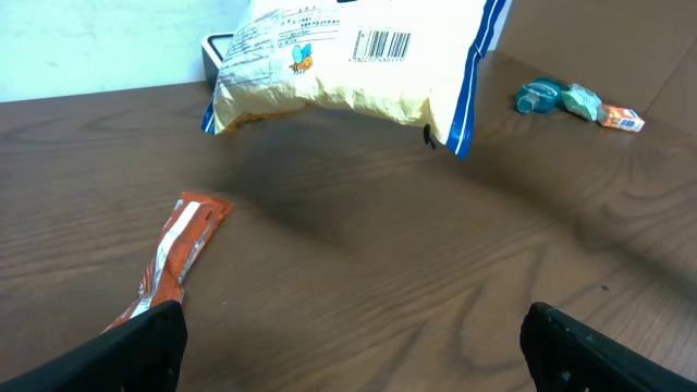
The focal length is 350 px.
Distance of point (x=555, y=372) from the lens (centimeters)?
8.1 cm

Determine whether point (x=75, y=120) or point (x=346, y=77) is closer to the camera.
point (x=346, y=77)

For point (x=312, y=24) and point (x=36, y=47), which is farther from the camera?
point (x=36, y=47)

